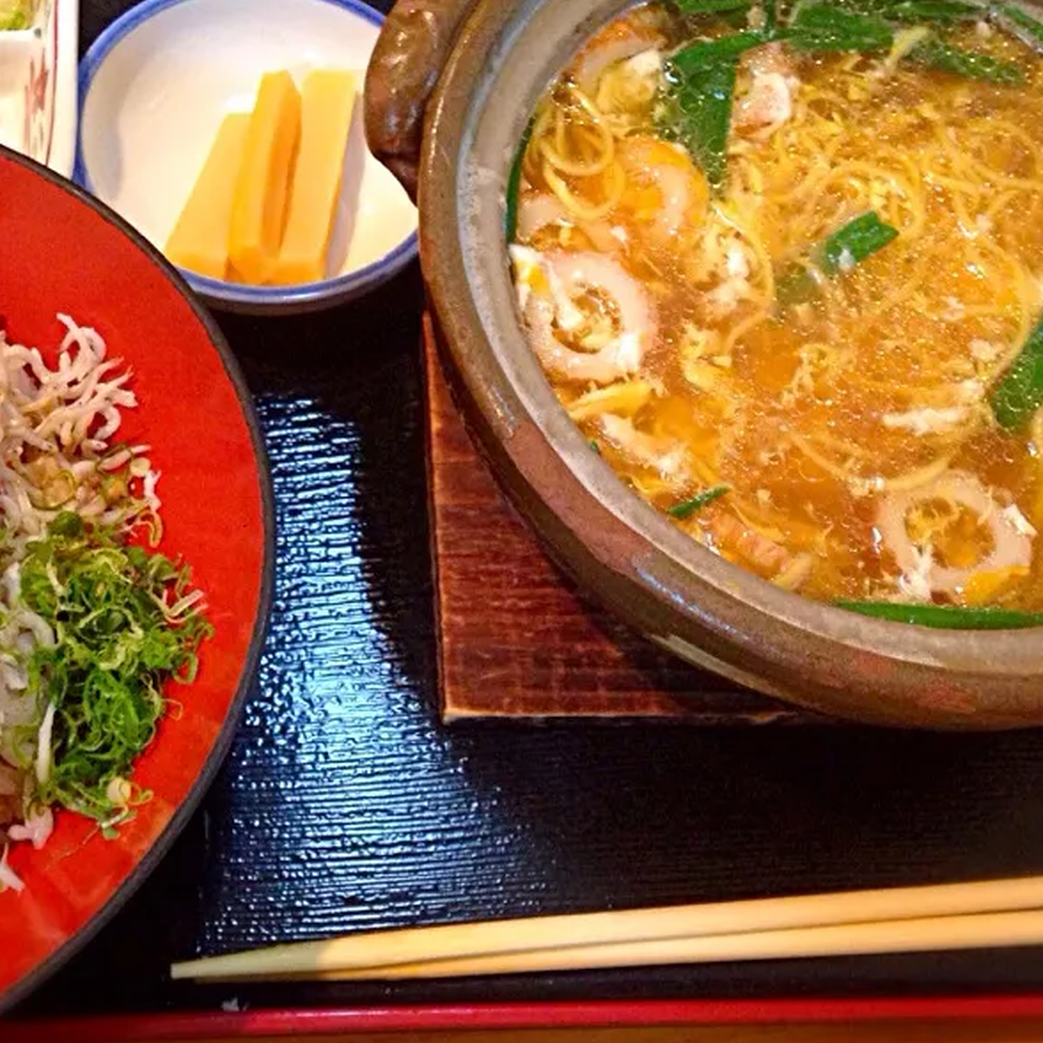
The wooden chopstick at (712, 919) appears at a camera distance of 0.307 metres.
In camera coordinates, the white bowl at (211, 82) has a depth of 0.392 metres.
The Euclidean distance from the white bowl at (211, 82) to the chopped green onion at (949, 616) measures 0.229 metres.
